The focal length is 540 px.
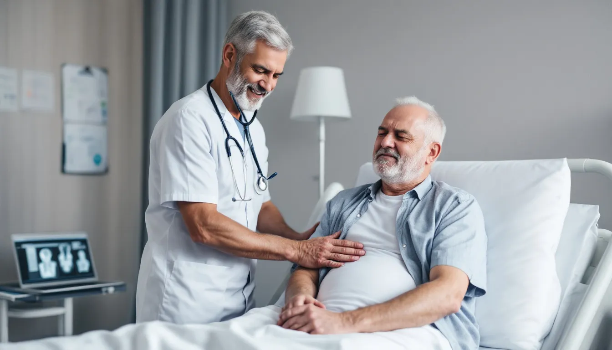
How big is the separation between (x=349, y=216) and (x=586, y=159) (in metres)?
0.70

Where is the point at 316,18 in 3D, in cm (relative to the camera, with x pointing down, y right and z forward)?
(-84, 6, 289)

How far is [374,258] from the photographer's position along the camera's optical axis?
4.74ft

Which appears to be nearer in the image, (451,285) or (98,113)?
(451,285)

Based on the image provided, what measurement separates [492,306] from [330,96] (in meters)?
1.35

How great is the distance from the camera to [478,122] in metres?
2.32

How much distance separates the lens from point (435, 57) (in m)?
2.45

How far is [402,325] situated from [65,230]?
90.0 inches

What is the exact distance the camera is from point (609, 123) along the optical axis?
201 centimetres

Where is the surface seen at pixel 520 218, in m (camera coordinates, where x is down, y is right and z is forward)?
(0.12, 0.59, 1.47)

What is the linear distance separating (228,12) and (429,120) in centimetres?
208

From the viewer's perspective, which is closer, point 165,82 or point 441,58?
point 441,58

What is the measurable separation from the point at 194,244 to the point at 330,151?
1387 millimetres

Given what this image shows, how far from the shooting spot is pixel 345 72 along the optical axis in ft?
9.07

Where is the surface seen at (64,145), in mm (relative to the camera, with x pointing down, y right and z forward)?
(-158, -1304, 2904)

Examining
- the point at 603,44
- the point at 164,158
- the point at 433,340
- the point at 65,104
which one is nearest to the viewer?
the point at 433,340

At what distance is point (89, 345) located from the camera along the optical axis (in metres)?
1.06

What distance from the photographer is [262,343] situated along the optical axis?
1079 mm

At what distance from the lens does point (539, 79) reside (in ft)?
7.12

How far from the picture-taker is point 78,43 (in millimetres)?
2971

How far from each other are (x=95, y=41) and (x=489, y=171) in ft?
7.79

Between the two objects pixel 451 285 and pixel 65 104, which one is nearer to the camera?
pixel 451 285

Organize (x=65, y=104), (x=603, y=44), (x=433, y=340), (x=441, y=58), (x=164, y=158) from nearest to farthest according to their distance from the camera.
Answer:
(x=433, y=340)
(x=164, y=158)
(x=603, y=44)
(x=441, y=58)
(x=65, y=104)
